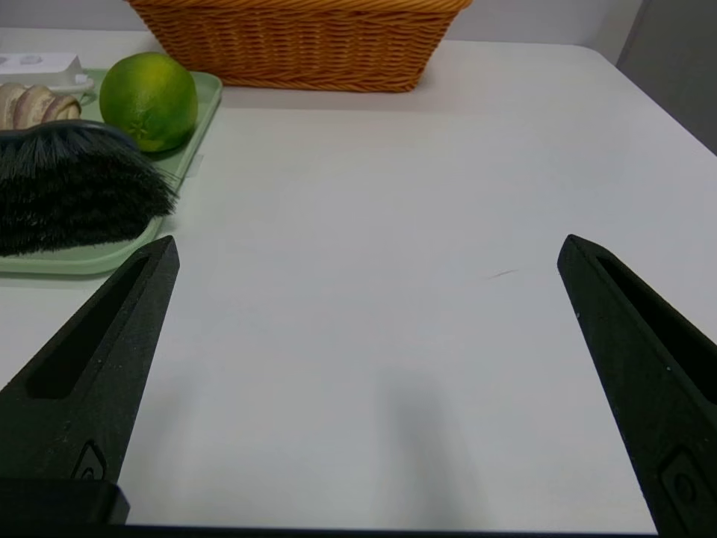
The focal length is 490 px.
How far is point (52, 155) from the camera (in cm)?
25.8
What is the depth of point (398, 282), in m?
0.26
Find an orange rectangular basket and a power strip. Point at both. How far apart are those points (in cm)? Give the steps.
Orange rectangular basket: at (352, 45), depth ≈ 40.8 cm
Power strip: at (43, 68), depth ≈ 38.3 cm
Offset across the image ≈ 24.9 cm
Depth offset = 40.8 − 38.3 = 2.5 cm
Straight-line distance = √(offset across the image² + depth offset²) = √(24.9² + 2.5²) = 25.0 cm
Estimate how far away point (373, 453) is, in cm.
18.7
